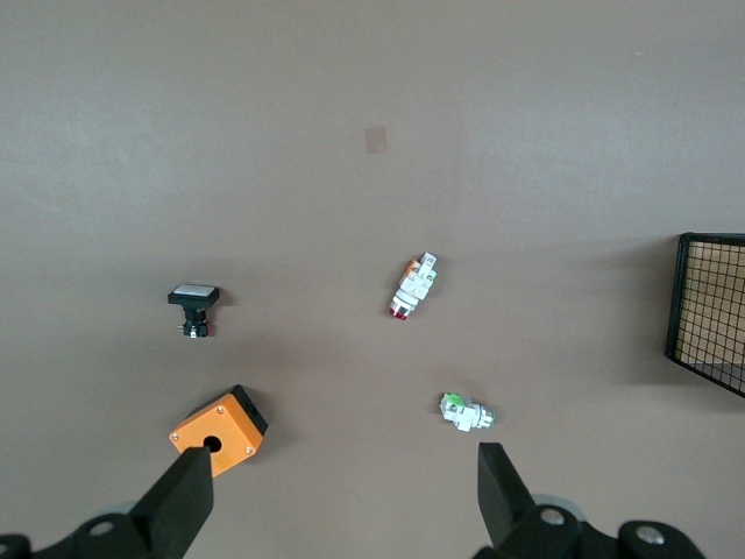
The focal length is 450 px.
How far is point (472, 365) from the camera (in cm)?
56.5
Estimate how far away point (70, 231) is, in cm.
53.9
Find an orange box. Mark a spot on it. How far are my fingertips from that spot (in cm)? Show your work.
Where the fingertips would meet: pixel (347, 455), depth ~ 16.4 cm
Orange box: pixel (228, 425), depth ~ 51.2 cm
Ahead = object depth - fingertip depth = 51.2 - 16.4 = 34.8 cm
Right of the fingertips ~ -15.8 cm
Down from the fingertips ~ 9.9 cm
Total distance = sqrt(ahead**2 + right**2 + down**2) = sqrt(34.8**2 + (-15.8)**2 + 9.9**2) = 39.5 cm
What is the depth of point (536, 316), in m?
0.554
